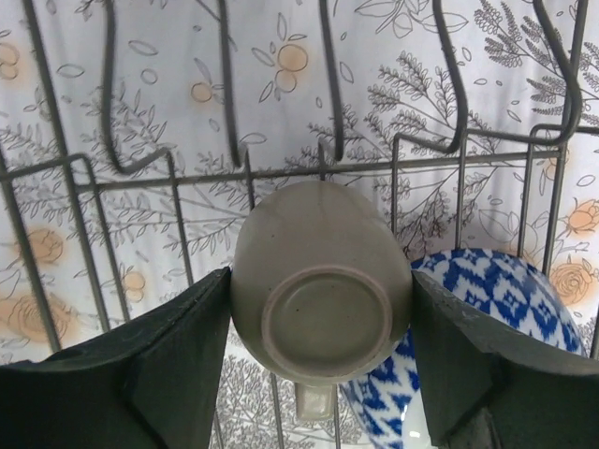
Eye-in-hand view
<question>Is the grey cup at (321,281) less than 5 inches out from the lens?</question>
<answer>yep</answer>
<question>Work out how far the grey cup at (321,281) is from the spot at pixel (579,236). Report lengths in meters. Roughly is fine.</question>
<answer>0.18 meters</answer>
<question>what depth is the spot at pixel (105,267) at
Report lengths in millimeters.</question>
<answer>202 millimeters</answer>
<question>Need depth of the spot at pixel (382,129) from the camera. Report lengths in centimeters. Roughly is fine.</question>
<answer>19 centimeters</answer>
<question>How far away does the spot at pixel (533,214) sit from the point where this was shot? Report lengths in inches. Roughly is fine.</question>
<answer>8 inches</answer>
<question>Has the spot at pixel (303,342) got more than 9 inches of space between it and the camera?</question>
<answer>nope</answer>
